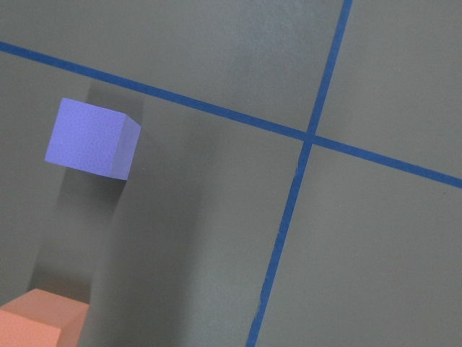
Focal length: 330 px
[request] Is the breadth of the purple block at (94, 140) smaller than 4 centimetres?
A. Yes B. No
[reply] B.
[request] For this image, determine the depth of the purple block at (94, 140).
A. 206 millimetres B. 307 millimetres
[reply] B.
